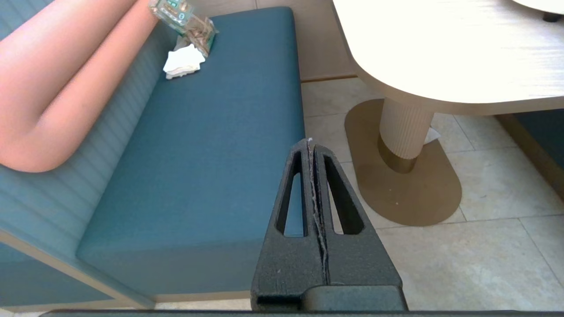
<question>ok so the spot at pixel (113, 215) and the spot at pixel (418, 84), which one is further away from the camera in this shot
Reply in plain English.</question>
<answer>The spot at pixel (113, 215), by depth.</answer>
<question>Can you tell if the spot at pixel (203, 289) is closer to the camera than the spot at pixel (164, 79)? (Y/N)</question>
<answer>Y</answer>
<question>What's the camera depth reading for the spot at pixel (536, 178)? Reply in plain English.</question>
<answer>1100 millimetres from the camera.</answer>
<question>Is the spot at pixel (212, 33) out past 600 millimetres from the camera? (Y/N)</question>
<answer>Y</answer>
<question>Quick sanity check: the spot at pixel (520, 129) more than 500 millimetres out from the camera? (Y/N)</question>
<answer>Y</answer>
